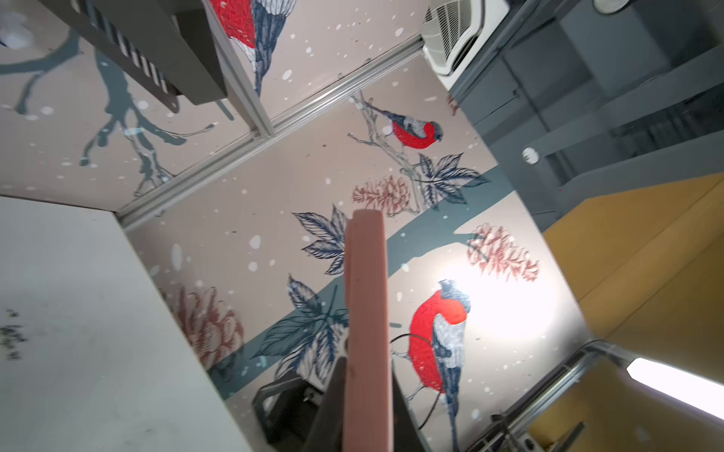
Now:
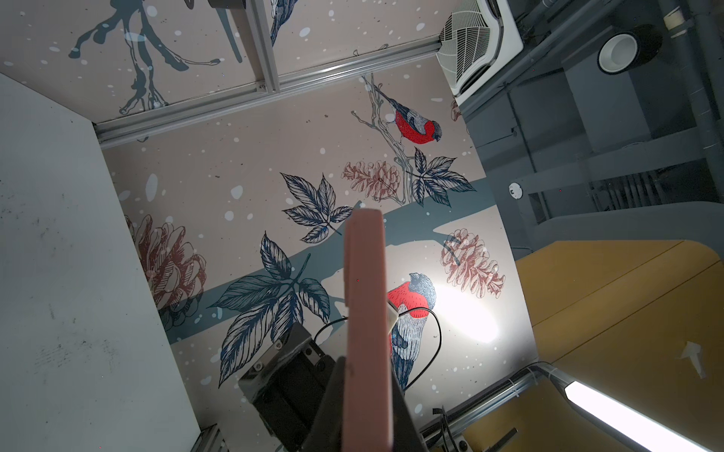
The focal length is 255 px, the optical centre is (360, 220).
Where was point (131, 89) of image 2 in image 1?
[140, 174]
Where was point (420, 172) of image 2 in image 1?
[429, 177]
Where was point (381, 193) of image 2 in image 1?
[393, 208]
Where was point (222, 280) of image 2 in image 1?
[259, 329]
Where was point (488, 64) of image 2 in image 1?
[475, 35]
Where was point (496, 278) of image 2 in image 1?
[529, 265]
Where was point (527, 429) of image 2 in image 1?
[595, 411]
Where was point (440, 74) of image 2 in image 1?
[429, 72]
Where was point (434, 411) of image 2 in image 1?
[494, 417]
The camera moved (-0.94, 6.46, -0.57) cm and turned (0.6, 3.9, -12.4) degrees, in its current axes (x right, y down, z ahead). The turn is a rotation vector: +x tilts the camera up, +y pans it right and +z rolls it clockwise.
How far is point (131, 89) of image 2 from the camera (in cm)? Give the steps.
Same point in image 1: (140, 174)
Lens distortion: small, but non-square pixels can throw off triangulation
Depth by eye: about 55.7 cm
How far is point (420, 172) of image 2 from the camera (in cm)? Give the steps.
Same point in image 1: (429, 177)
Lens distortion: small
With the camera's turn undone = (429, 177) rotated by (-0.6, -3.9, 12.4) degrees = (418, 194)
Disparity in y = 194 - 172 = 22 px
Pixels from centre = 194 - 220 = -26 px
Depth = (focal length * move down - pixels from centre * move ahead) / disparity = (255 * 6.46 - (-26) * (-0.57)) / 22 = (1647.3 - 14.82) / 22 = 1632.48 / 22 = 74.2 cm
